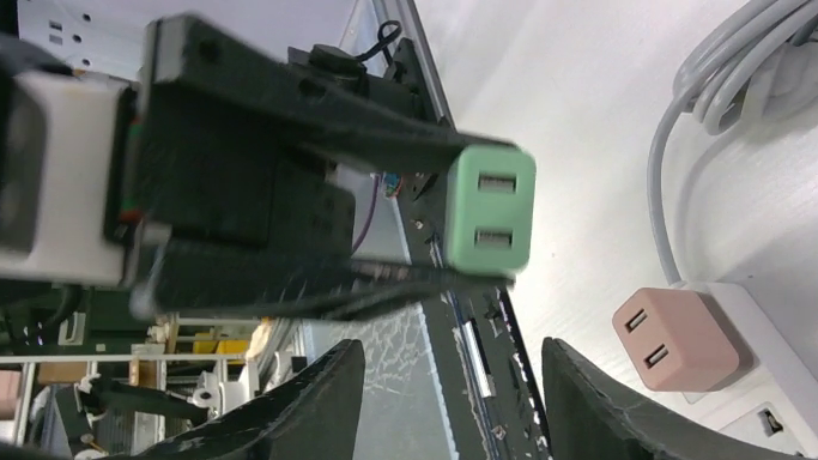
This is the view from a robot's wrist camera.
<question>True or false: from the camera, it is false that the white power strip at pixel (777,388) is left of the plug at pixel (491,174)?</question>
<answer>True.</answer>
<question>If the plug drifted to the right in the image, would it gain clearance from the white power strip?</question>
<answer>No.</answer>
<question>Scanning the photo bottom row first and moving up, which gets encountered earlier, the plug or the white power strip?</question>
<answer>The white power strip.</answer>
